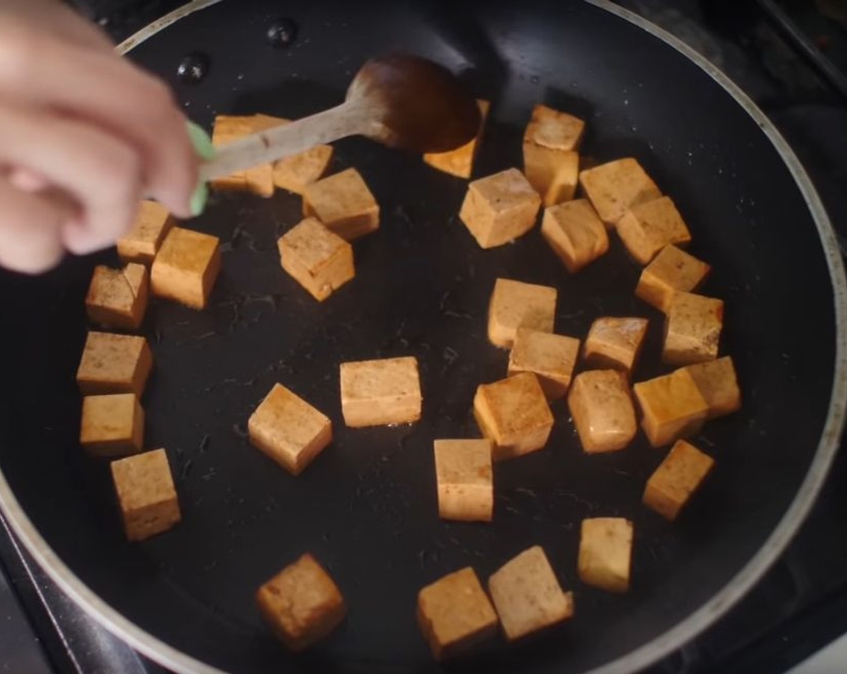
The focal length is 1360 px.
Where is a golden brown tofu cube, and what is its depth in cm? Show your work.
Pixel: (301, 603)
Endpoints: (296, 651), (307, 553)
Size in the image = sqrt((307 - 296)^2 + (651 - 553)^2) = 99 px
Physical size: about 3.4 cm
Depth = focal length * physical size / size in the image = 1360 * 3.4 / 99 = 46.7 cm
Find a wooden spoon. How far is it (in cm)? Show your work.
Pixel: (370, 113)
Endpoints: (200, 169), (467, 92)
Size in the image = sqrt((467 - 200)^2 + (169 - 92)^2) = 278 px
Physical size: about 10.8 cm
Depth = focal length * physical size / size in the image = 1360 * 10.8 / 278 = 52.8 cm
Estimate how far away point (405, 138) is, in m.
0.536
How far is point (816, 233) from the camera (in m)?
0.512
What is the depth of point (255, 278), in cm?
55.1
